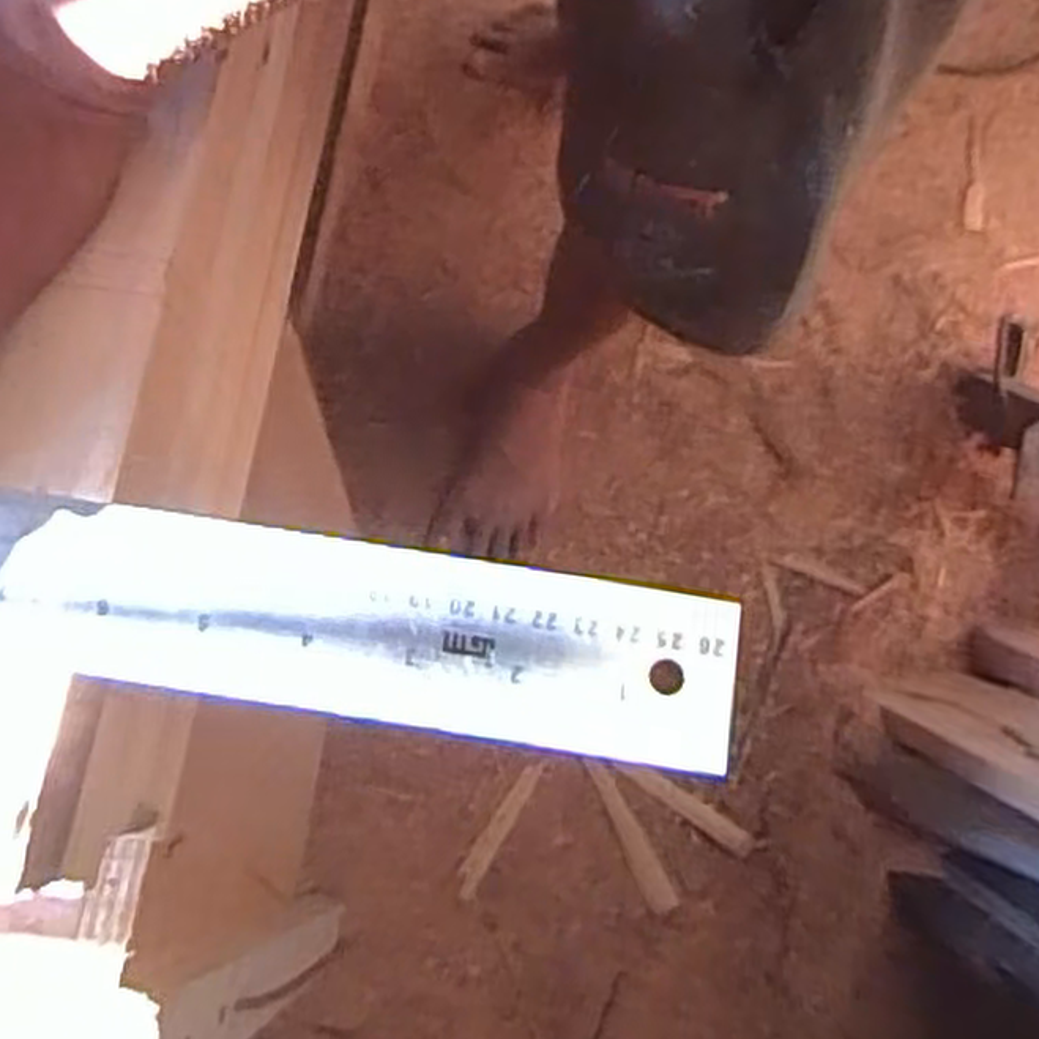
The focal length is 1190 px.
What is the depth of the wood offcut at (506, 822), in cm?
101.8
